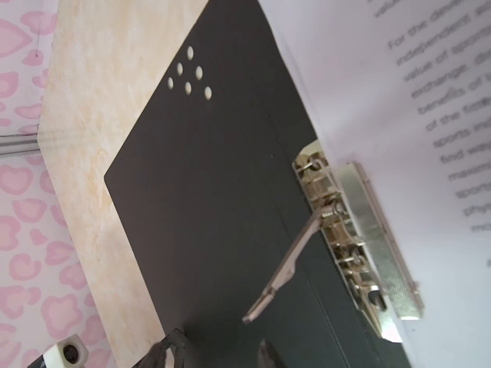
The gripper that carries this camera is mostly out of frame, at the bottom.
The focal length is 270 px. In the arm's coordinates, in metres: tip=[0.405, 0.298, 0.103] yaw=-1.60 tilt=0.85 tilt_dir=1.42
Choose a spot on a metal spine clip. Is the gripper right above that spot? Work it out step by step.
Metal spine clip: pixel (363, 231)
Going straight down, the gripper lands at: (322, 261)
Gap right in the image ≈ 0.016 m
Gap up in the image ≈ 0.024 m
Image right, in the arm's axes = (cos(yaw), sin(yaw)) = (cos(-1.60), sin(-1.60)) = (-0.029, -1.000)
Image up, in the arm's axes = (-sin(yaw), cos(yaw)) = (1.000, -0.029)
Move = gap right * image right + gap up * image up = 0.016 * (-0.029, -1.000) + 0.024 * (1.000, -0.029) = (0.024, -0.017) m
New position = tip + move = (0.405, 0.298) + (0.024, -0.017) = (0.429, 0.281) m
Length of the move = sqrt(0.024^2 + (-0.017)^2) = 0.029 m
Lined up (within 0.02 m)? 0.029 >= 0.02, so no
